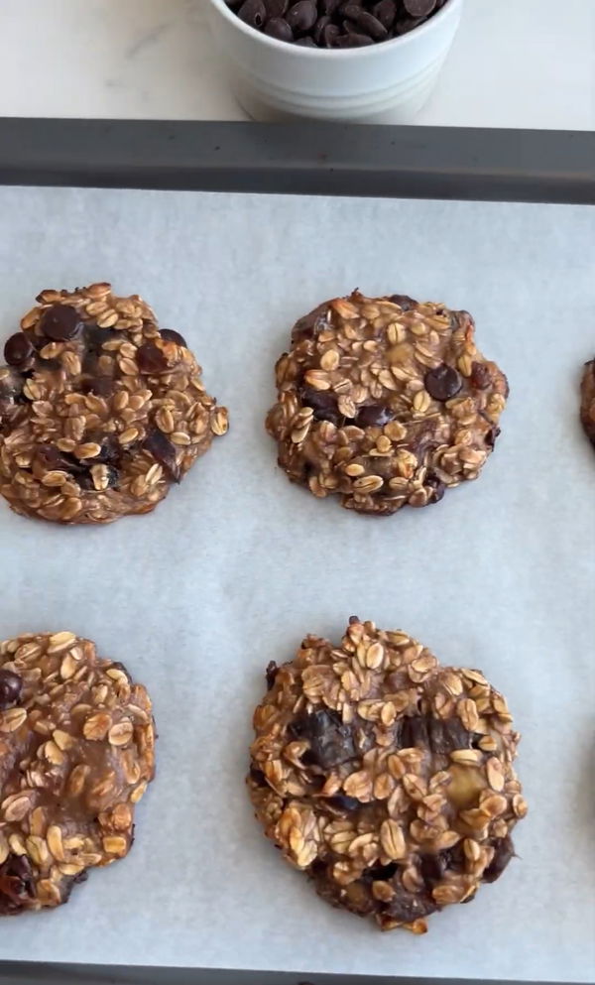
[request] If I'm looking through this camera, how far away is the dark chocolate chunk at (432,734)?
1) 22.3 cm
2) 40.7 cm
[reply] 2
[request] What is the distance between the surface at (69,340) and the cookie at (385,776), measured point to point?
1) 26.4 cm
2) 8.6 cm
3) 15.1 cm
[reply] 3
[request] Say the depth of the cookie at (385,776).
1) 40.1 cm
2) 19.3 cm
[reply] 1
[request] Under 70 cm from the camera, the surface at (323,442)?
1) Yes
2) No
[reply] 1
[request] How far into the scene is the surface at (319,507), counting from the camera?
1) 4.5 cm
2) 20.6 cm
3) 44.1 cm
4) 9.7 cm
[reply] 3
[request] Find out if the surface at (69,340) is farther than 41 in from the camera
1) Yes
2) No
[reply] 2
